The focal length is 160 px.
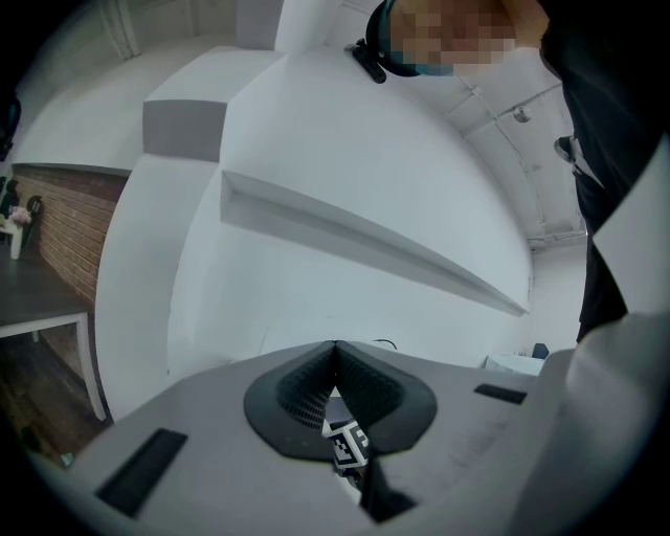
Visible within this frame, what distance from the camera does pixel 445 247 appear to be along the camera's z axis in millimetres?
786

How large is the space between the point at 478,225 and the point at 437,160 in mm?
633

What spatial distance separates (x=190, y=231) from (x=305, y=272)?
1.491ft

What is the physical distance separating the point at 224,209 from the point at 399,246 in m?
0.86

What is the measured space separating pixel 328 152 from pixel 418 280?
84.1 cm

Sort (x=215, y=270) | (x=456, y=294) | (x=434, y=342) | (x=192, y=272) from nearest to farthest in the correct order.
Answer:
1. (x=192, y=272)
2. (x=215, y=270)
3. (x=434, y=342)
4. (x=456, y=294)

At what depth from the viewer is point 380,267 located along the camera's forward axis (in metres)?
0.81

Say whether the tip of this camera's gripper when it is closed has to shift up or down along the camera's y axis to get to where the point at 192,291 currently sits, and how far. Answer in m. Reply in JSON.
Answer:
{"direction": "down", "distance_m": 0.040}

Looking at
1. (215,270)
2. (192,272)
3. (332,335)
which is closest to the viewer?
(192,272)

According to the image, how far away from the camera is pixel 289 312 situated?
637 millimetres

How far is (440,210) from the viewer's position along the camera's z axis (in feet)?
2.63

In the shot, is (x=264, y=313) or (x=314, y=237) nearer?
(x=264, y=313)

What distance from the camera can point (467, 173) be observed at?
3.445 feet

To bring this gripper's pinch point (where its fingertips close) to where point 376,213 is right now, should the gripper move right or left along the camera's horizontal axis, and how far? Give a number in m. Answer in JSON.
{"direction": "right", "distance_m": 0.166}

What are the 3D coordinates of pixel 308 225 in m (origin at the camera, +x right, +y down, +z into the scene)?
(-0.120, -0.183, 0.699)

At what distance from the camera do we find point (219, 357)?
1.687 feet

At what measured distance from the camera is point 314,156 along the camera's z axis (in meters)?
0.56

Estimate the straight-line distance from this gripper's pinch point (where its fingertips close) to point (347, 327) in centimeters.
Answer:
65.4

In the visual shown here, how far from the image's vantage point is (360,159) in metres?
0.63

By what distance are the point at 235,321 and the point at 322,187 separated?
63.3 cm

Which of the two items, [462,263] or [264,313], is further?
[462,263]

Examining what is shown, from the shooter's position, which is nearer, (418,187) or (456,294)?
(418,187)

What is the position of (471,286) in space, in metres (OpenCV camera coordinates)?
(1.202, 0.181, 1.127)

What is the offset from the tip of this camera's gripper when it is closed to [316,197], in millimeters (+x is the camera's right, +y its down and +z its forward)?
(-74, -304, 439)

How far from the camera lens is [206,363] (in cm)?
49.0

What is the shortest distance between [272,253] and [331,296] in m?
0.32

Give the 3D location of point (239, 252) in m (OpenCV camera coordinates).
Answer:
(-0.392, -0.054, 0.591)
